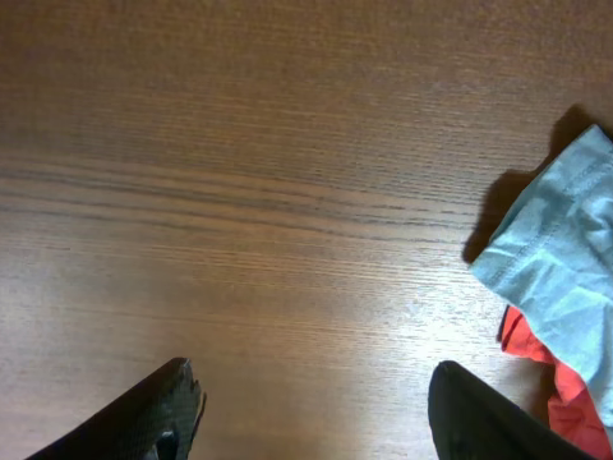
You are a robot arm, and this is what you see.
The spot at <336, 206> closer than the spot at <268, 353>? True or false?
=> True
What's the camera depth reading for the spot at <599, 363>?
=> Roughly 0.238 metres
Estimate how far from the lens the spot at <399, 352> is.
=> Roughly 0.283 metres
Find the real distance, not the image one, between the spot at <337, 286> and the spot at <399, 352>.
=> Roughly 0.069 metres
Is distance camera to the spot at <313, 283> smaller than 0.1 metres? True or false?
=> False
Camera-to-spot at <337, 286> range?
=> Roughly 0.261 metres
